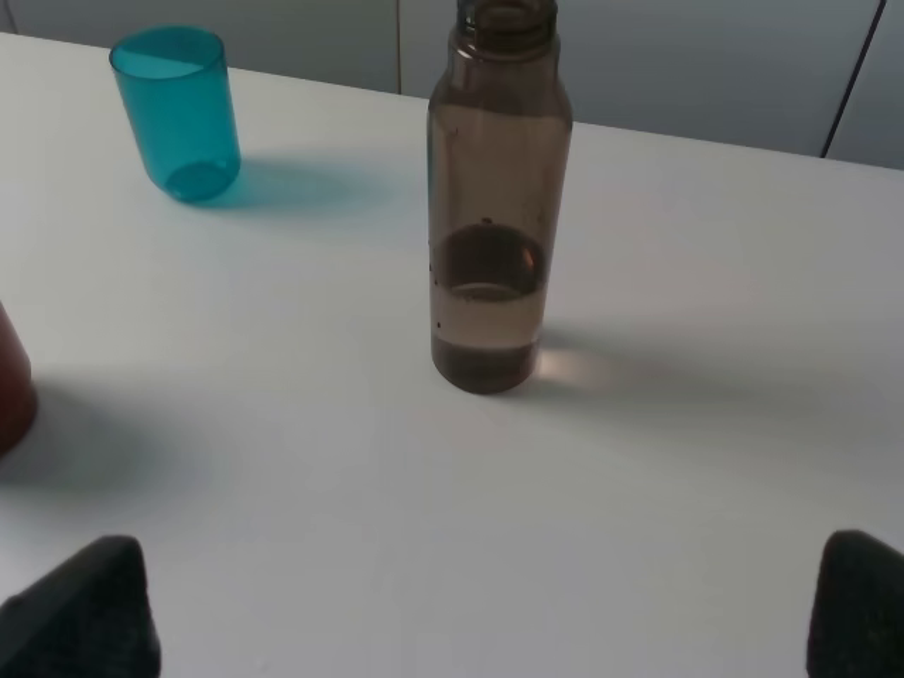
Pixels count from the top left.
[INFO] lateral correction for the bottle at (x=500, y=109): right
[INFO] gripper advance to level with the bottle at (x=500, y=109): 25 cm
